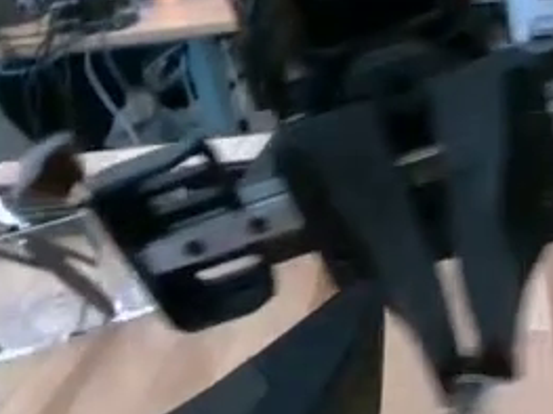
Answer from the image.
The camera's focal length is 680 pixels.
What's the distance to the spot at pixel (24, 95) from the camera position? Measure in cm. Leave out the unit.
199.1
